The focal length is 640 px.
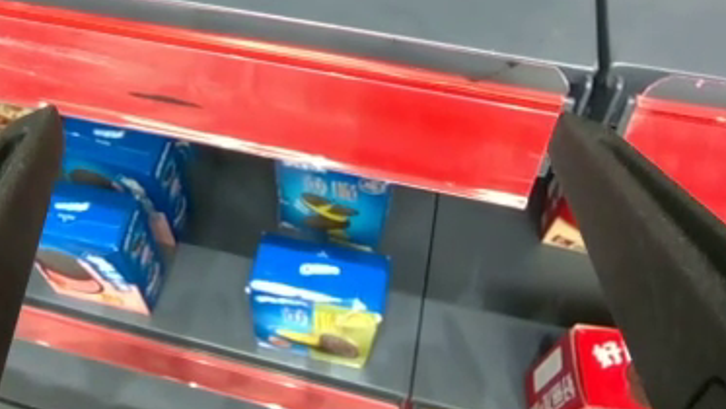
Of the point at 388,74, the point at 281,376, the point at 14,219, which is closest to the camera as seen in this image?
the point at 14,219

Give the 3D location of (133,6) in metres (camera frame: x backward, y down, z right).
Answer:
(-0.210, -0.069, -0.081)

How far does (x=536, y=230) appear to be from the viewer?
0.671 metres

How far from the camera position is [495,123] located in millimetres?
214

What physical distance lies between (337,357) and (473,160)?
39.0cm

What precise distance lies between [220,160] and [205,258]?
112 mm

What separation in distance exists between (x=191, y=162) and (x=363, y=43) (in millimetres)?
489

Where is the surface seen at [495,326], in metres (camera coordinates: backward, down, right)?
(-0.622, 0.110, 0.118)

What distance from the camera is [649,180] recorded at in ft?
0.354

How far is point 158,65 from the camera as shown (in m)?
0.215

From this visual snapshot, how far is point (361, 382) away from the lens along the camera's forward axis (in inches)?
23.18

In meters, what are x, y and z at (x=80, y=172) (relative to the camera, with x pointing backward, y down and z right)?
(-0.514, -0.027, -0.241)

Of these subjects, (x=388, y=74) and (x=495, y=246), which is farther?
(x=495, y=246)

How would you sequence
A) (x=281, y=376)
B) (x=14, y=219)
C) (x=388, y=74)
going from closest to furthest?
(x=14, y=219) → (x=388, y=74) → (x=281, y=376)

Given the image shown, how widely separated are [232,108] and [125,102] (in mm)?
43

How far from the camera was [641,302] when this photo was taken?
0.102 meters

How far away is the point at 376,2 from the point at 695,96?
3.99 inches

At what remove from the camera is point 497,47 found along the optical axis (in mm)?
208

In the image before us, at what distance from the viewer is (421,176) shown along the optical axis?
23.3cm

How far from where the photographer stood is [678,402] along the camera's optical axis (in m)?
0.095

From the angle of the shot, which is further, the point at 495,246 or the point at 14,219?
the point at 495,246

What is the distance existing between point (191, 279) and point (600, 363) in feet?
1.175

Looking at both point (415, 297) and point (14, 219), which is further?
point (415, 297)
